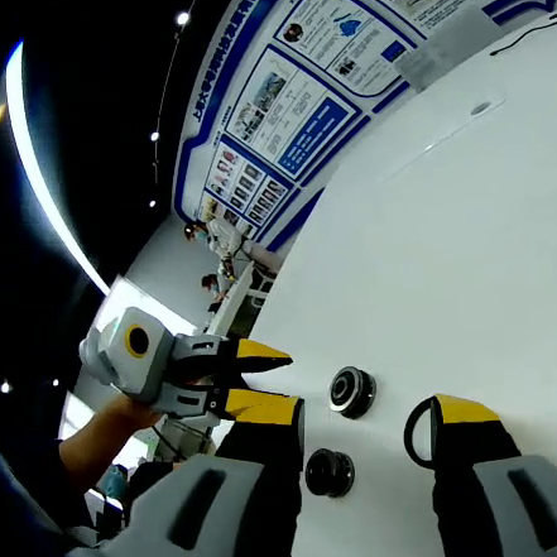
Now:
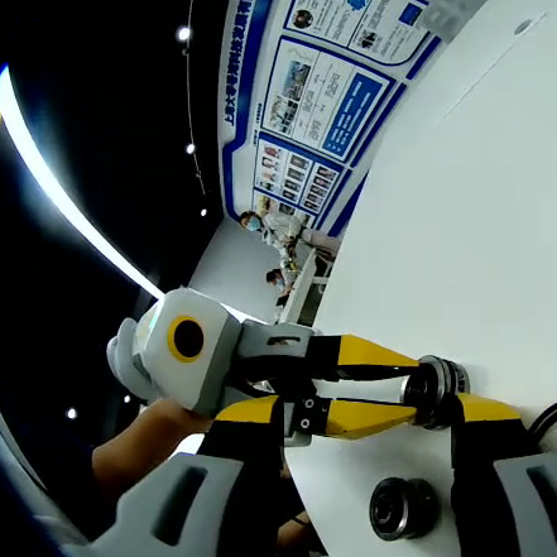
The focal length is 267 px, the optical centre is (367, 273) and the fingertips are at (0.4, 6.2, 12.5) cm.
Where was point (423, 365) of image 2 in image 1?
[345, 373]
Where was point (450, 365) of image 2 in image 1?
[363, 375]
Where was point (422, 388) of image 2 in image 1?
[345, 386]
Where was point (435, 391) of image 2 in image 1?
[351, 392]
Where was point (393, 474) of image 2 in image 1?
[323, 446]
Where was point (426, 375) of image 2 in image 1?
[349, 378]
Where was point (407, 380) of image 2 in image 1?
[335, 381]
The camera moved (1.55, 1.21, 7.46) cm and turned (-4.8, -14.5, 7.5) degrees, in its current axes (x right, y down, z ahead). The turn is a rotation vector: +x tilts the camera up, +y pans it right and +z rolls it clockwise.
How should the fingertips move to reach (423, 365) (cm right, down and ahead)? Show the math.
In image 1: (345, 373)
Lens distortion: too large to triangulate
Estimated depth ≈ 14.0 cm
Right of the camera ≈ 3.1 cm
Down from the camera ≈ 5.1 cm
From the fingertips = (right, down, depth) - fingertips = (3.1, 5.1, 14.0) - (0.4, 6.2, 12.5) = (2.7, -1.1, 1.5) cm
Is that point where the fingertips would close? maybe
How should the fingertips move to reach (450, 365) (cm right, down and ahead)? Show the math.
In image 1: (363, 375)
Lens distortion: small
With the camera's turn undone = (363, 375) rotated by (4.8, 14.5, -7.5) degrees = (443, 348)
Disparity in y = 348 - 365 = -17 px
Pixels from centre = 348 - 273 = 75 px
Depth = (focal length * move down - pixels from centre * move ahead) / disparity = (267 * 1.21 - 75 * 7.46) / (-17) = (323.07 - 559.5) / (-17) = -236.43 / (-17) = 13.9 cm
Right of the camera ≈ 4.7 cm
Down from the camera ≈ 5.2 cm
From the fingertips = (right, down, depth) - fingertips = (4.7, 5.2, 13.9) - (0.4, 6.2, 12.5) = (4.3, -1.0, 1.4) cm
Is that point where the fingertips would close? maybe
